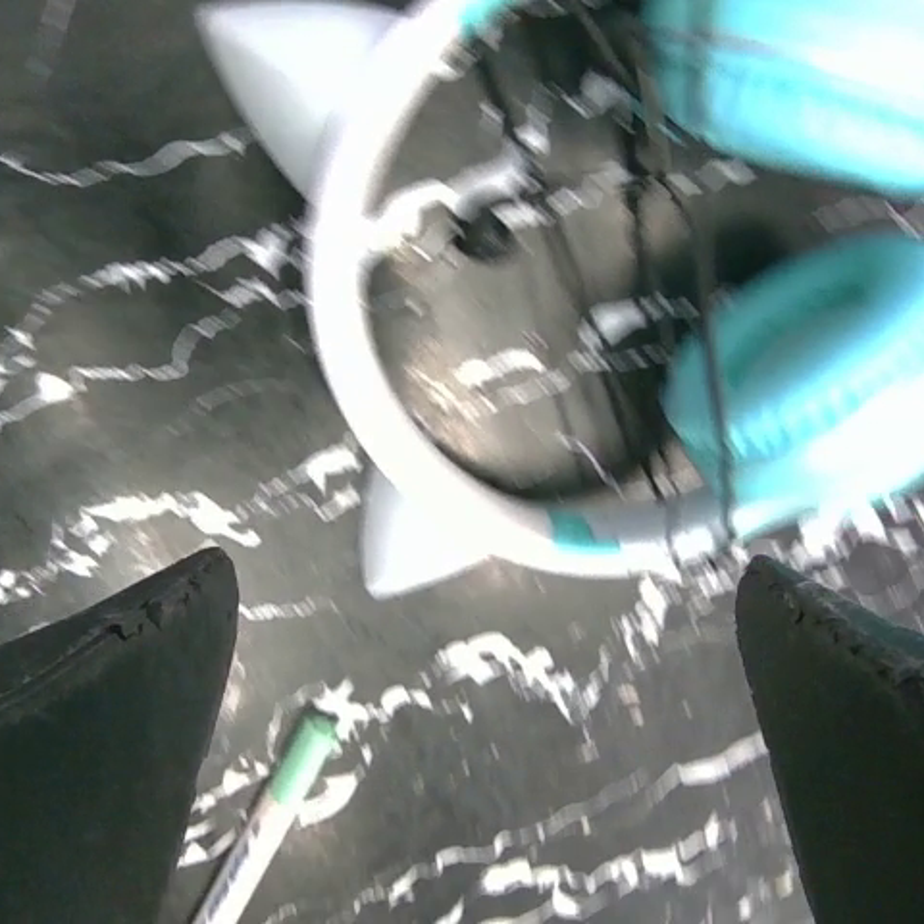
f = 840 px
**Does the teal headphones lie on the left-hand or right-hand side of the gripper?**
right

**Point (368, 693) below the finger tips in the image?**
yes

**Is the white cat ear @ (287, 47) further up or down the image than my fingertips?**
up

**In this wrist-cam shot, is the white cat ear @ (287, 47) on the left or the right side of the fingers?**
left

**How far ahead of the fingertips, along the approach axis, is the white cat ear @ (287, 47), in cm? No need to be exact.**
13

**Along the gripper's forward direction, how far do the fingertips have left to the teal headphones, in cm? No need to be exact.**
10

